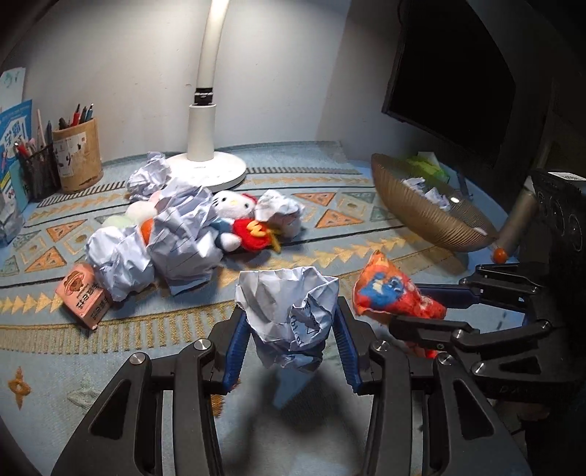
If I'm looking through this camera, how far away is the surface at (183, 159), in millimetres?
350 mm.

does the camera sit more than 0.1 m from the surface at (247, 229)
Yep.

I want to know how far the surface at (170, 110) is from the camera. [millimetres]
328 mm.

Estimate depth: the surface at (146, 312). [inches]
6.0 in.

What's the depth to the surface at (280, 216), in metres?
0.226 m.

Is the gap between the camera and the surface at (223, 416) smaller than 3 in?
Nope.

